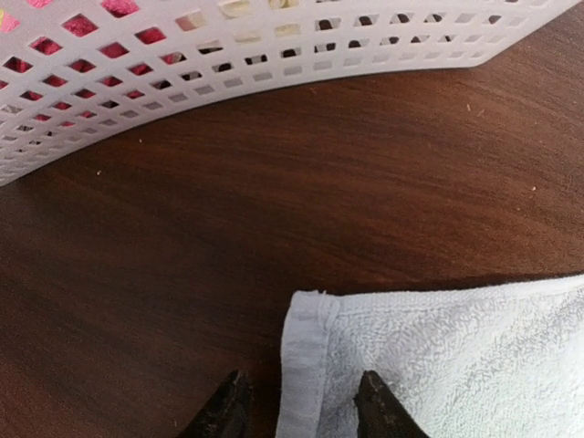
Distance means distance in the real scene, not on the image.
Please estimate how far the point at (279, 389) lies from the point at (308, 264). 4.6cm
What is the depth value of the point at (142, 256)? 11.2cm
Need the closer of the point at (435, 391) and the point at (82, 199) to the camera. the point at (435, 391)
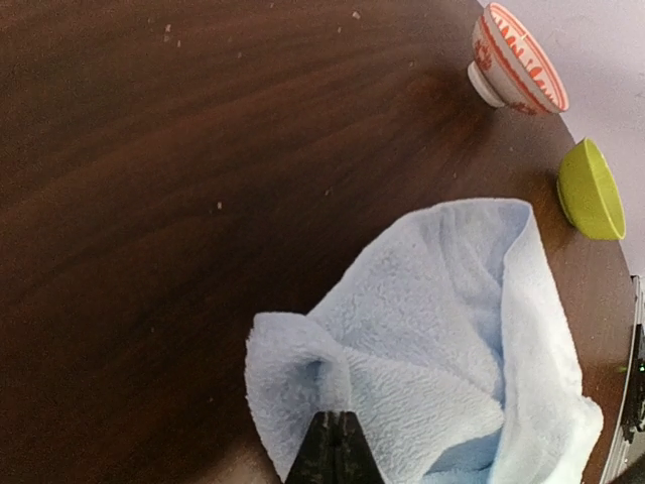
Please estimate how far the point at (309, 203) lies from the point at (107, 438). 12.2cm
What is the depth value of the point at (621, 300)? 36.6cm
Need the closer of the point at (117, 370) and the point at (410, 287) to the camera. the point at (117, 370)
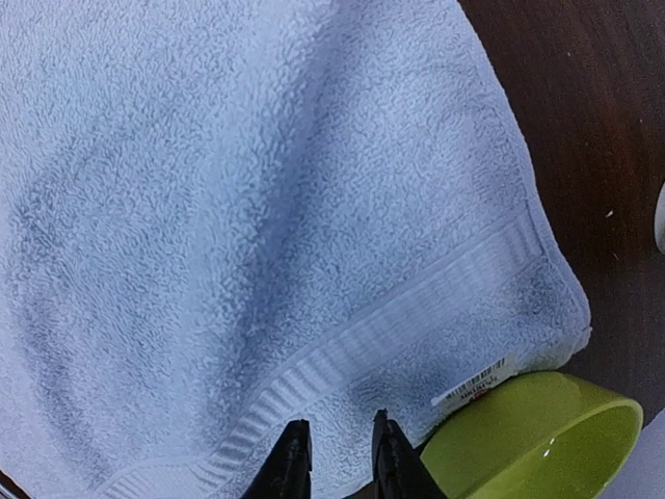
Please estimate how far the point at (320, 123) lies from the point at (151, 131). 4.7cm
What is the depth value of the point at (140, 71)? 7.8cm
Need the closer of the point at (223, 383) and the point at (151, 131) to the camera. the point at (151, 131)
